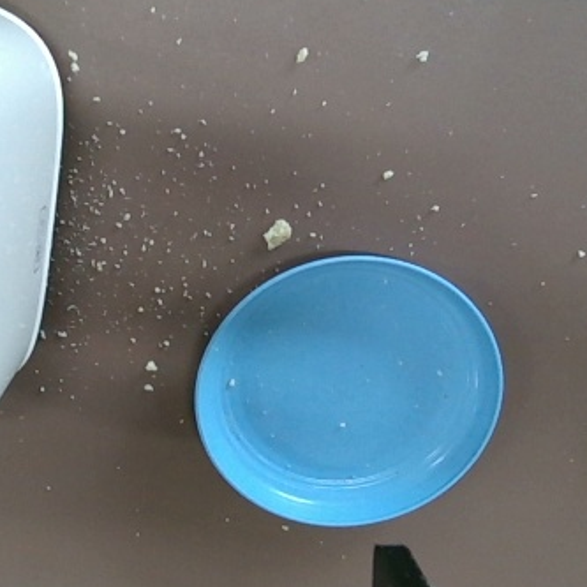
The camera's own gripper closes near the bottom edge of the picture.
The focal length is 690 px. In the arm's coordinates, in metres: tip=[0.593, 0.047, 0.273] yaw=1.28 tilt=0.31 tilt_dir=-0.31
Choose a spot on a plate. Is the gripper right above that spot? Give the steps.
Plate: at (349, 381)
Where the gripper would land: (202, 227)
Gap right in the picture ≈ 0.095 m
Gap up in the picture ≈ -0.105 m
Picture right, in the arm's axes = (cos(yaw), sin(yaw)) = (cos(1.28), sin(1.28)) = (0.287, 0.958)
Picture up, in the arm's axes = (-sin(yaw), cos(yaw)) = (-0.958, 0.287)
Move = gap right × picture right + gap up × picture up = 0.095 × (0.287, 0.958) + (-0.105) × (-0.958, 0.287) = (0.128, 0.061) m
New position = tip + move = (0.593, 0.047) + (0.128, 0.061) = (0.721, 0.108) m
Distance to move = √(0.128² + 0.061²) = 0.142 m
Lined up (within 0.02 m)? 0.142 ≥ 0.02, so no
